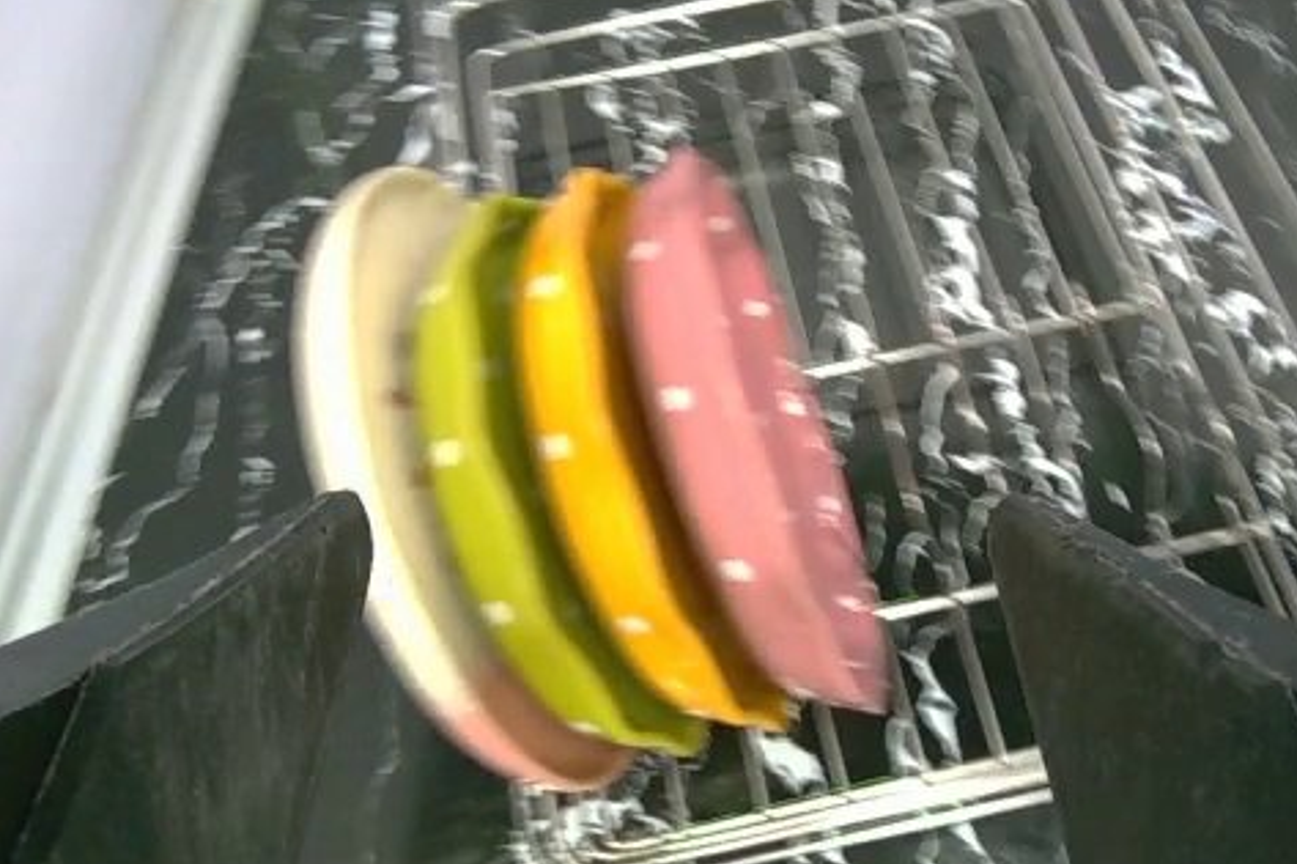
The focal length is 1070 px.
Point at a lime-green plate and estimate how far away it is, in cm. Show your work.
Location: (538, 615)
Opposite edges: (453, 244), (609, 739)
Size in the image = sqrt((609 - 453)**2 + (739 - 244)**2) = 519 px
Physical size ~ 14.6 cm
Distance from the camera = focal length * physical size / size in the image = 1070 * 14.6 / 519 = 30.1 cm
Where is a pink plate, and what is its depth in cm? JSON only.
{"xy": [758, 484], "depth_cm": 28.0}
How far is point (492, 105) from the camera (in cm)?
57.4
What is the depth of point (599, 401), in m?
0.28
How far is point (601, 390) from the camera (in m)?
0.28
